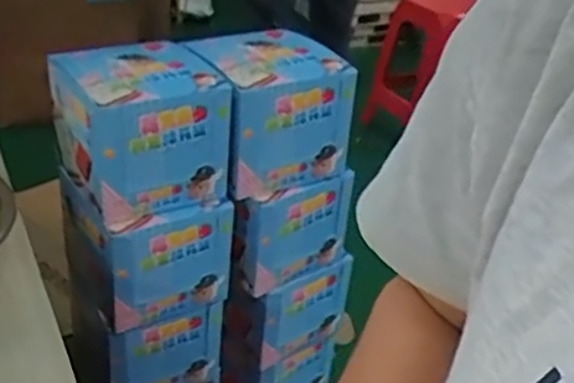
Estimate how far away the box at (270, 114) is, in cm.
81.4
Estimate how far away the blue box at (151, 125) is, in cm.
76.6
